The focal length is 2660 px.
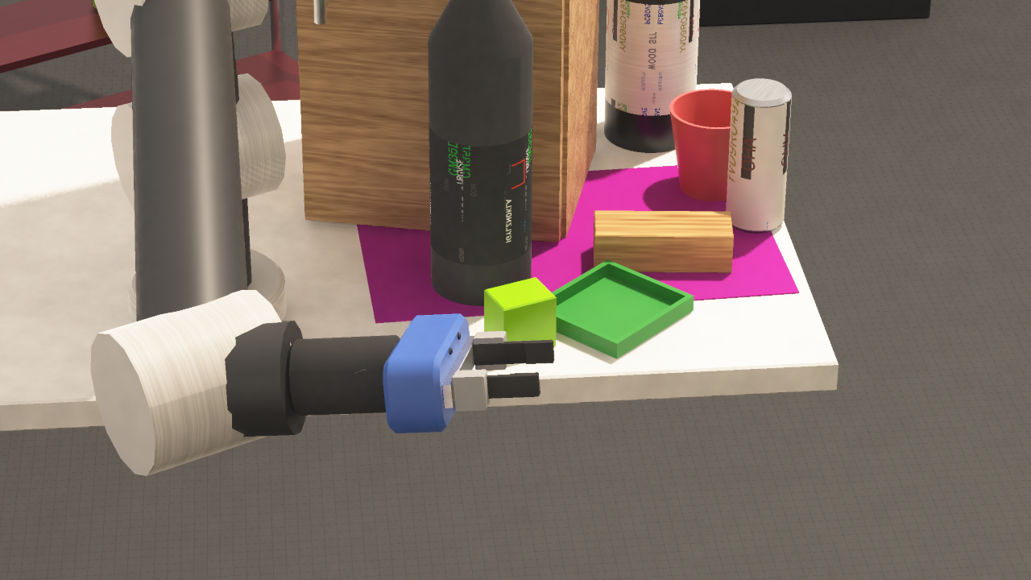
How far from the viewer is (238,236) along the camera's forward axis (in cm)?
190.5

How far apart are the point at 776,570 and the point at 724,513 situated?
0.12 m

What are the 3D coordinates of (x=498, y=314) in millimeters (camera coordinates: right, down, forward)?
(-14, 20, 2212)

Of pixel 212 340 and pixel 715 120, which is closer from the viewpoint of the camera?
pixel 212 340

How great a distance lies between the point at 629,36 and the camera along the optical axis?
2.50 meters

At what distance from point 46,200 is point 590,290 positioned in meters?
0.53

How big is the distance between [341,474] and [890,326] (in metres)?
0.78

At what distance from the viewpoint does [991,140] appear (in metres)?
3.95

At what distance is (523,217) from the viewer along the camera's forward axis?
2.28 metres

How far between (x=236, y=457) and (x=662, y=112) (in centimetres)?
91.8

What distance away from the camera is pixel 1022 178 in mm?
3850

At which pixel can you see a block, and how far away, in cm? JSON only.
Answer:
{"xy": [664, 240], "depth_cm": 233.2}

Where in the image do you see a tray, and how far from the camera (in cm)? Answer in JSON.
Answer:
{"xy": [617, 308], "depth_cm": 229.0}

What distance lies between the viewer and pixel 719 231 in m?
2.34

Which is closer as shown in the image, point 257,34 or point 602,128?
point 602,128

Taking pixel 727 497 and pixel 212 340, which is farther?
pixel 727 497

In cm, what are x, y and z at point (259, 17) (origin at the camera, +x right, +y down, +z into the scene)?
(-20.7, -22.1, 215.1)

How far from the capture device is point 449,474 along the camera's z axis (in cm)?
318.9

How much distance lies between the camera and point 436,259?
2.30 meters
